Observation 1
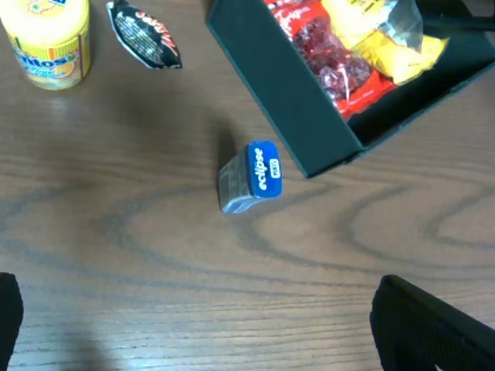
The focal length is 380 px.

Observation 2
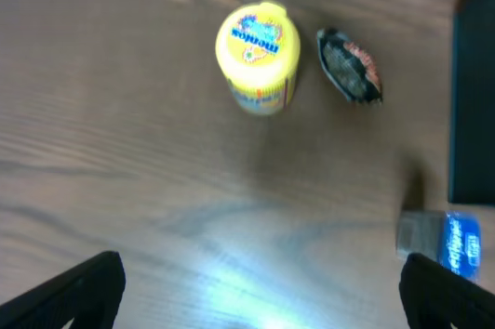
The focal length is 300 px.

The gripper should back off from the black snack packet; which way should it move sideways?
left

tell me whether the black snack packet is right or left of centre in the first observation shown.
left

